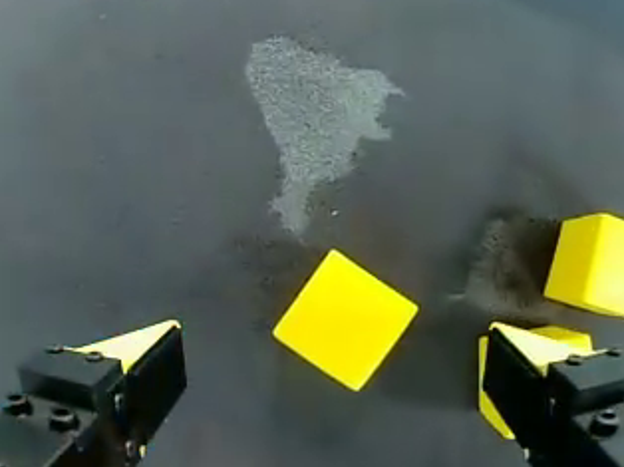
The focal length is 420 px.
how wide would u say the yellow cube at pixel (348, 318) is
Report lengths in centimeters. 3.1 centimeters.
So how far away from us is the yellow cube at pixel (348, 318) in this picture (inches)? 4.4 inches.
